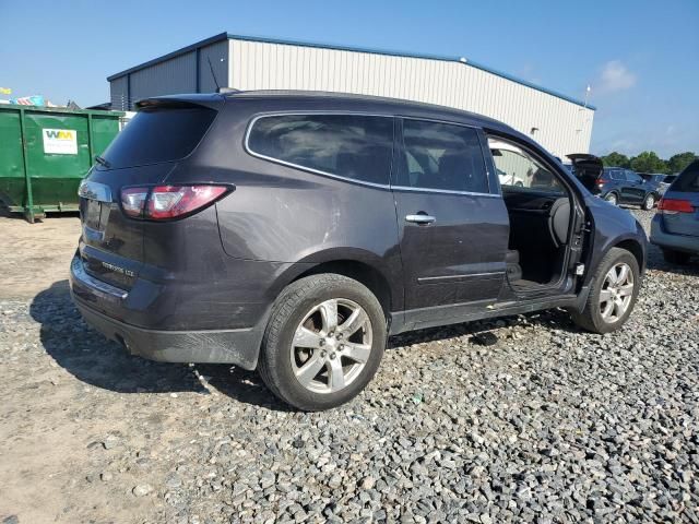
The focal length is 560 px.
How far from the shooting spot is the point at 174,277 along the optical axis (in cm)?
276

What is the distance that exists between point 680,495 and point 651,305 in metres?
4.10

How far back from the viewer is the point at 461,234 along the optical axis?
3701 mm

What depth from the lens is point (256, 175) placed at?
2910 mm

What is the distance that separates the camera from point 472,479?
107 inches

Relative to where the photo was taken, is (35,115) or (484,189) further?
(35,115)

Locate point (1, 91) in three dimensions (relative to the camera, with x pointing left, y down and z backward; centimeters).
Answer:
(837, -411, -1337)

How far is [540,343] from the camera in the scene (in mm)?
4750

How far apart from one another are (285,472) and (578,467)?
1499mm

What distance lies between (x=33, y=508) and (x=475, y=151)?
3331 millimetres

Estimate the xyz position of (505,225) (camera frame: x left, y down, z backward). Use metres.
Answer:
(-1.11, -0.26, -3.97)

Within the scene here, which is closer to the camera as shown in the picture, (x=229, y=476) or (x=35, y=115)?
(x=229, y=476)

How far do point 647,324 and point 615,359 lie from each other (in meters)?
1.33

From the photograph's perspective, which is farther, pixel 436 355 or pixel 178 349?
pixel 436 355

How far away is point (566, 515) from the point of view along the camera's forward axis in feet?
8.17

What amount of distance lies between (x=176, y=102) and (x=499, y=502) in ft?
8.95

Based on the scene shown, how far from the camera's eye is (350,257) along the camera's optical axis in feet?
10.4

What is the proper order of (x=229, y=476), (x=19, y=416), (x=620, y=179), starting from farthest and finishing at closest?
(x=620, y=179), (x=19, y=416), (x=229, y=476)

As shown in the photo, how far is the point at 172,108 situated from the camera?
329 cm

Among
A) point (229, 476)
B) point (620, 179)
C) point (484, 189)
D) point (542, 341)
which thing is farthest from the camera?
point (620, 179)

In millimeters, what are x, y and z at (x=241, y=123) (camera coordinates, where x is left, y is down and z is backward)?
(575, -739, -2971)

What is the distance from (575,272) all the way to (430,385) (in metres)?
1.77

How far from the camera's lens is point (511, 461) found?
2.90 meters
